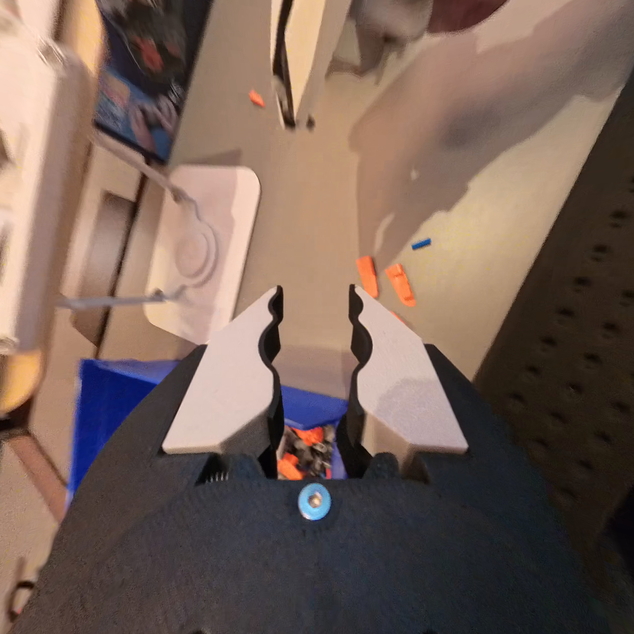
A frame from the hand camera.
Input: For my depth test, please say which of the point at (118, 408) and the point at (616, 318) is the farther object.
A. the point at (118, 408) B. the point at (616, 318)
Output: A.
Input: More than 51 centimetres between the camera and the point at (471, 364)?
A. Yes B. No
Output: B.
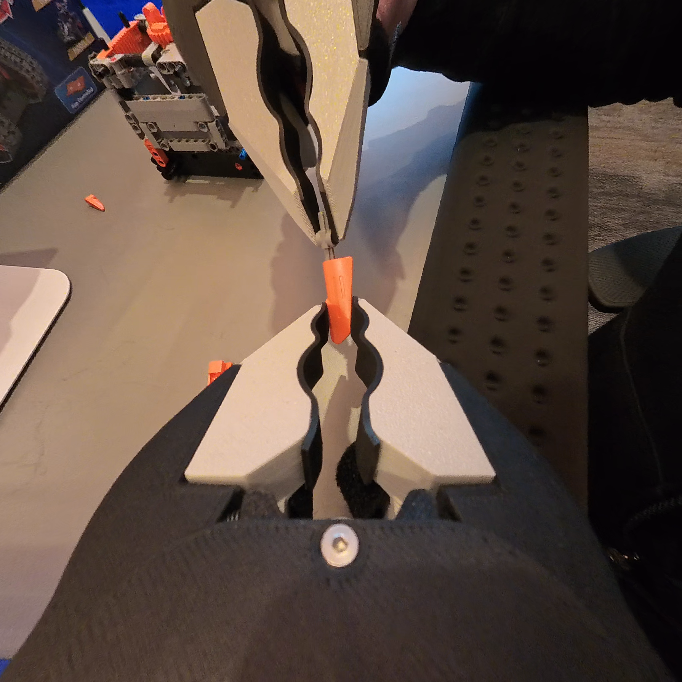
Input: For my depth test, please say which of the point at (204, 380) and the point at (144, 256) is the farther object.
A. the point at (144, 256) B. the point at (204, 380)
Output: A.
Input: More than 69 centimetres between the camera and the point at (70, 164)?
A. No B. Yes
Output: A.
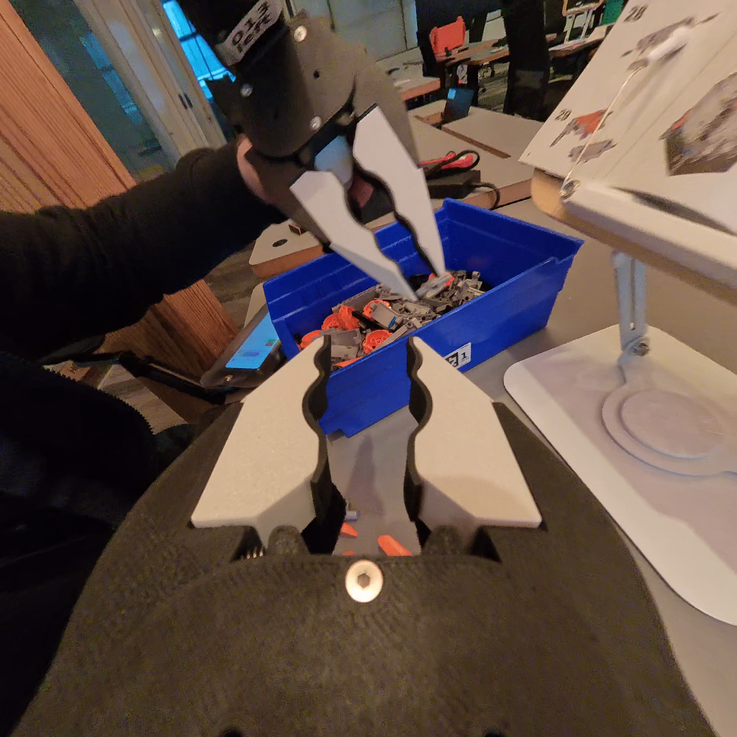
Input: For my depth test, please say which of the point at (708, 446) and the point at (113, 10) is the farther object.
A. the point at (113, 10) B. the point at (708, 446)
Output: A.
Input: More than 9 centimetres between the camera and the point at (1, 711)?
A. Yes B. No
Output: A.
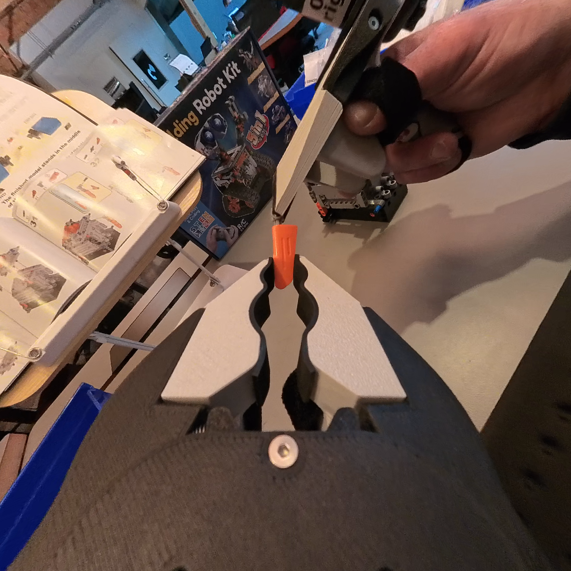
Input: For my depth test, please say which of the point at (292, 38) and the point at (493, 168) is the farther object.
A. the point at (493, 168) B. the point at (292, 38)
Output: B.
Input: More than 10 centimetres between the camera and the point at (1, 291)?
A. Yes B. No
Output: A.
